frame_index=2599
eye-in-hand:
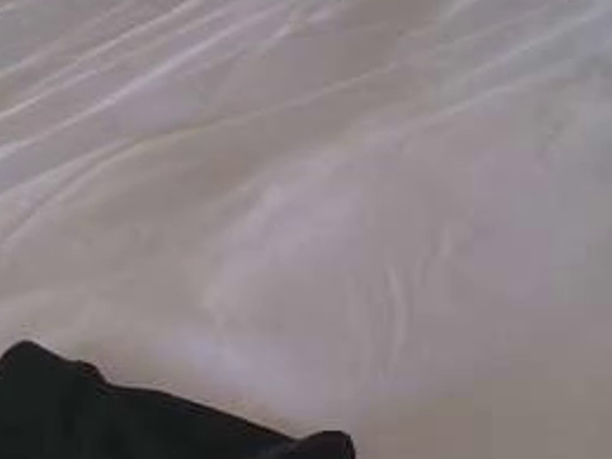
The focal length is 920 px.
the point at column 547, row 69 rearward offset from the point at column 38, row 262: 10.3 cm
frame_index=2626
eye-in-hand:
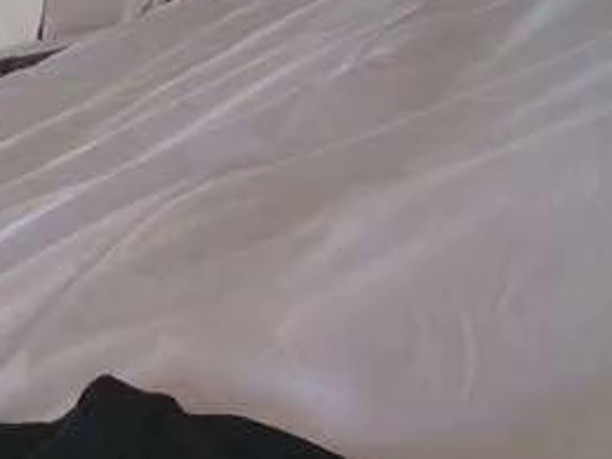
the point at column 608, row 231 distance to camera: 33.2 cm
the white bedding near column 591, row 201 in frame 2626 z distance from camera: 35.6 cm
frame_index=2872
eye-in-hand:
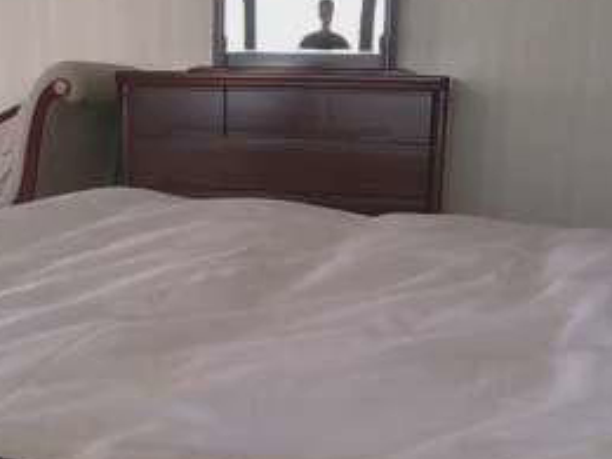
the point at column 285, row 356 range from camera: 74.3 cm
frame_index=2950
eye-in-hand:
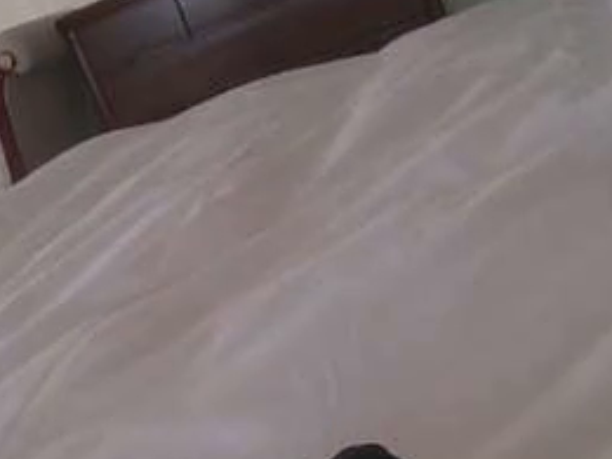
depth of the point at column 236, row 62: 297.9 cm
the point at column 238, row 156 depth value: 92.1 cm
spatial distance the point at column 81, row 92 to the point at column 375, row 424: 309.1 cm
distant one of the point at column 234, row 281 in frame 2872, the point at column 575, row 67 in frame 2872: The point at column 575, row 67 in frame 2872
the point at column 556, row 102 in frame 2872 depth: 351.2 cm
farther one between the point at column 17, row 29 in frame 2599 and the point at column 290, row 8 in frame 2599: The point at column 17, row 29 in frame 2599
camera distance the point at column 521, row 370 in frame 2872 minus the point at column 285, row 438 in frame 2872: 15.4 cm
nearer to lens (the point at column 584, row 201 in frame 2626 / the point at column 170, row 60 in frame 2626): The point at column 584, row 201 in frame 2626
